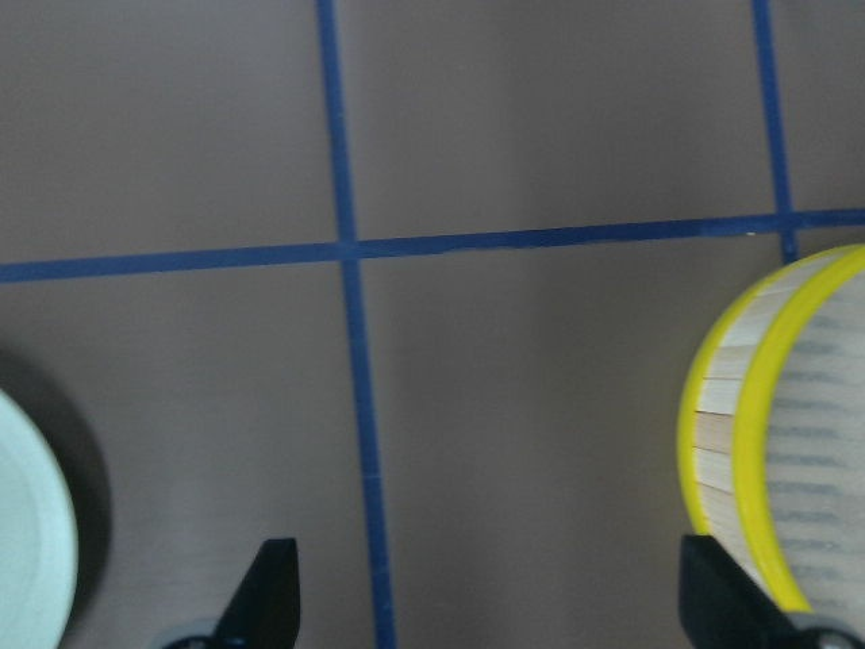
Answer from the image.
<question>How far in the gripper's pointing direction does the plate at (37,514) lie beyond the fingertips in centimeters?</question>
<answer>Roughly 13.8 cm.</answer>
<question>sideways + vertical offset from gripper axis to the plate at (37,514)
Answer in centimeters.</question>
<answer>Left by 20.6 cm, down by 4.8 cm.</answer>
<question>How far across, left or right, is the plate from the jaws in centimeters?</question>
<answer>Left by 20.6 cm.</answer>
